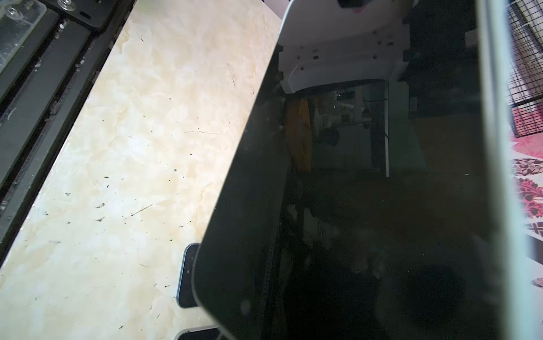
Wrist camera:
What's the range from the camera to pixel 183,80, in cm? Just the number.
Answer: 31.8
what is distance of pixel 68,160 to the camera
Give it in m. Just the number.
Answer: 0.211
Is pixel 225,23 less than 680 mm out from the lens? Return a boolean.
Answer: true
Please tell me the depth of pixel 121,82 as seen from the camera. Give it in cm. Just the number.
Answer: 26.1
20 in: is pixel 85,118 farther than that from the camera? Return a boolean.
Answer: false
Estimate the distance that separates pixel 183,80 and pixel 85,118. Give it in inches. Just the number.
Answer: 5.7
